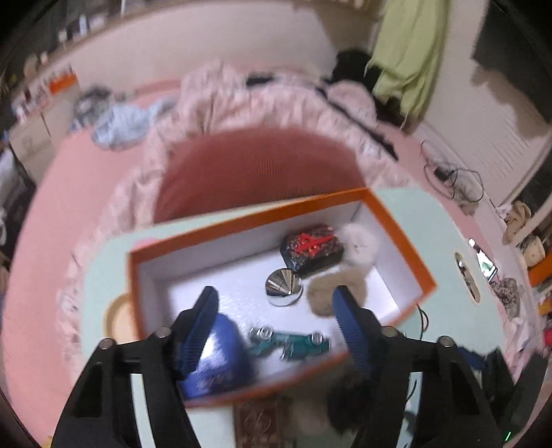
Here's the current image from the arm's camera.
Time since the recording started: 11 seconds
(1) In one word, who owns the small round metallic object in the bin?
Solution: Unknown
(2) Which lies at a shorter distance from the camera: the point located at (x=359, y=243) or the point located at (x=224, y=355)?
Solution: The point located at (x=224, y=355).
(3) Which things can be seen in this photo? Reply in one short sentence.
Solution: There is an orange-rimmed bin, a round metallic object, a black and red packet, a blue item, a teal and black item, black gripper jaws and a table.
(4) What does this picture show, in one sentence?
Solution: A robot gripper with black jaws is held over an orange-rimmed white bin of small items on a table, with a cluttered, blurry room behind it.
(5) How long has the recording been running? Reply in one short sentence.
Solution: The recording has been running for 11 seconds.
